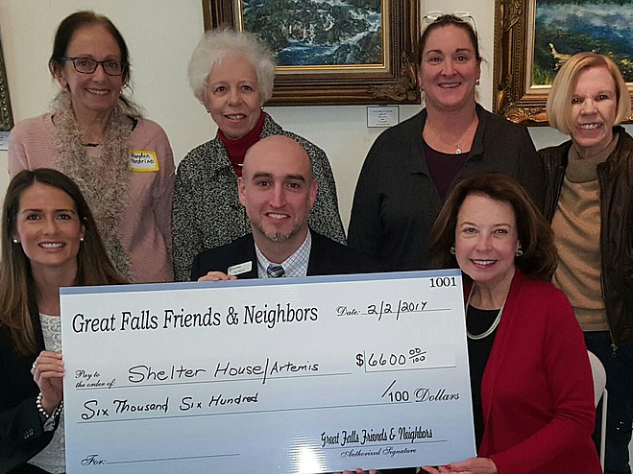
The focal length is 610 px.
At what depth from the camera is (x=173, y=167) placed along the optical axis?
261 centimetres

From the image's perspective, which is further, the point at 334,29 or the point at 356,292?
the point at 334,29

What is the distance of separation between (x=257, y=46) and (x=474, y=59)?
879mm

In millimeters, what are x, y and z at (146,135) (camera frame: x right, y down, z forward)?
(-699, -417, 2506)

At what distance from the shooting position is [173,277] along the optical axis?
8.42ft

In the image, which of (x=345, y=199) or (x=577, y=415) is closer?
(x=577, y=415)

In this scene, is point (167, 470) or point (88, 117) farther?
point (88, 117)

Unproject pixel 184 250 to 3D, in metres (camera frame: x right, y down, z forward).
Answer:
(-0.52, 0.05, 2.40)

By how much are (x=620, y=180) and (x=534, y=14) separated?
1.17 meters

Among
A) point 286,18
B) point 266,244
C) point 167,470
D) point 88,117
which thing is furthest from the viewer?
point 286,18

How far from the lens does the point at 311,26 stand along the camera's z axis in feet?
10.3

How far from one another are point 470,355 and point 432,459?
0.32 meters

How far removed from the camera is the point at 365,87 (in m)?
3.18

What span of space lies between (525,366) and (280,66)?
207 centimetres

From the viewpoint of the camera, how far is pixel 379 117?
3284 mm

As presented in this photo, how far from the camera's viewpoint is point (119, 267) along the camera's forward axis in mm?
2439

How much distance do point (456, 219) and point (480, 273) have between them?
0.19m

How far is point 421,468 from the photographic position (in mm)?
1833

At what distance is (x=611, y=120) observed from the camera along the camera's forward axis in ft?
7.76

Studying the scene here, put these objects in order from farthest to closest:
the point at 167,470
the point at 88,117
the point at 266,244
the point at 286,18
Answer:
the point at 286,18 > the point at 88,117 > the point at 266,244 > the point at 167,470

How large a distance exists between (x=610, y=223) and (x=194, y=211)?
5.33 ft

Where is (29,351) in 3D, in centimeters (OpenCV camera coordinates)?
(-88, 35, 186)

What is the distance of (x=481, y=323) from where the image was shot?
1810 mm
